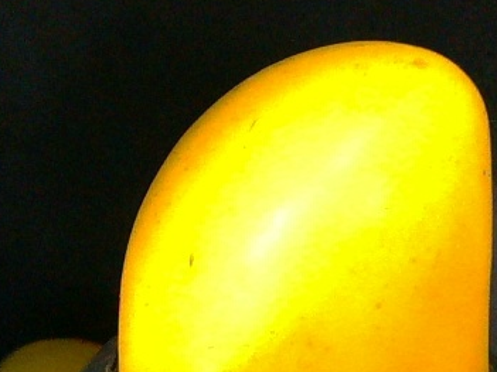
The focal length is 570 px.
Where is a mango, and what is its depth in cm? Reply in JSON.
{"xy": [315, 314], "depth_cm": 6.6}
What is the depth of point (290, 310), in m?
0.07
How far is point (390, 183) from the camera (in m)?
0.07
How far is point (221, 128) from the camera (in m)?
0.08
